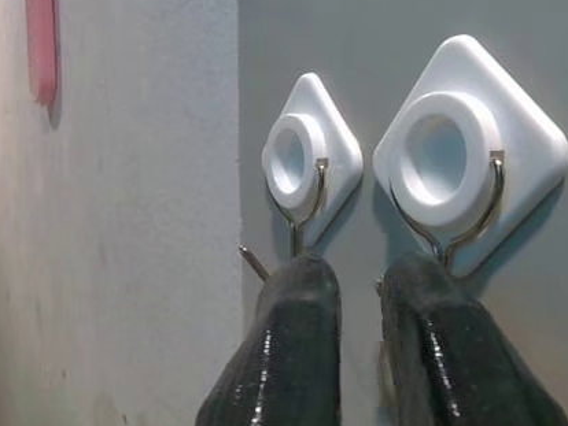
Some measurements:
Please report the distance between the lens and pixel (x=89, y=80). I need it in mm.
Its depth is about 461 millimetres.
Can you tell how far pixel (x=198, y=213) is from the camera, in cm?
Its depth is about 26.3 centimetres.
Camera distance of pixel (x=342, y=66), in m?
That's 0.160 metres.
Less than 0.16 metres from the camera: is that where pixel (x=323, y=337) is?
yes
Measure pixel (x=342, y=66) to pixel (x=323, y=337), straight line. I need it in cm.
Around 10.7 centimetres.
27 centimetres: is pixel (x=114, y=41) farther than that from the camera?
yes
